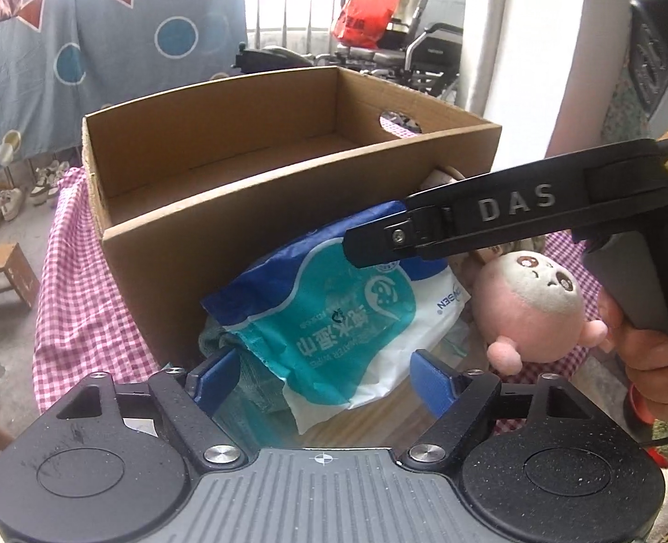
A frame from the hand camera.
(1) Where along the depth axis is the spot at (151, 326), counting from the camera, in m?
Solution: From the viewpoint of this photo, the spot at (151, 326) is 0.176 m away.
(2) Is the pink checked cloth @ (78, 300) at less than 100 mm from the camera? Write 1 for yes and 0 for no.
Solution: 0
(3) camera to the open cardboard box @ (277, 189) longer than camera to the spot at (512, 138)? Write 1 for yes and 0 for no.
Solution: 0
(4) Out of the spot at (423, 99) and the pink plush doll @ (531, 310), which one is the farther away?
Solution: Comparing how far the spot at (423, 99) and the pink plush doll @ (531, 310) are from the camera, the farther is the spot at (423, 99).
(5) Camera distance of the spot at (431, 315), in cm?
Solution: In this image, the depth of the spot at (431, 315) is roughly 18.0 cm.
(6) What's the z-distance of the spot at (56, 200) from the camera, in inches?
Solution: The z-distance from the camera to the spot at (56, 200) is 43.5 in.
